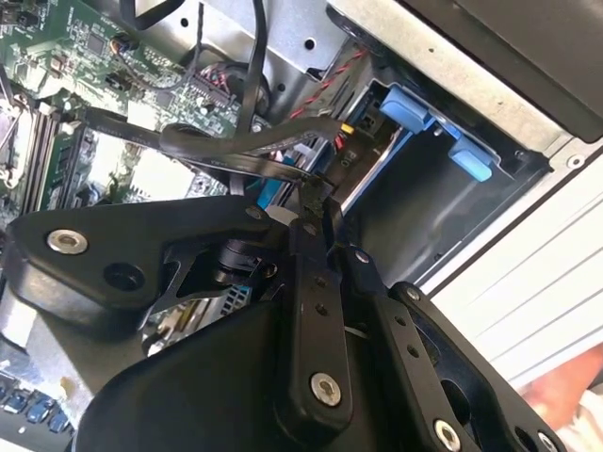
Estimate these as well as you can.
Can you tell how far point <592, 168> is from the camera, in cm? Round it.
29 centimetres.
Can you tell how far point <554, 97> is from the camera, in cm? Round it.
11 centimetres.
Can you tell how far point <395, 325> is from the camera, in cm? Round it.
9 centimetres.
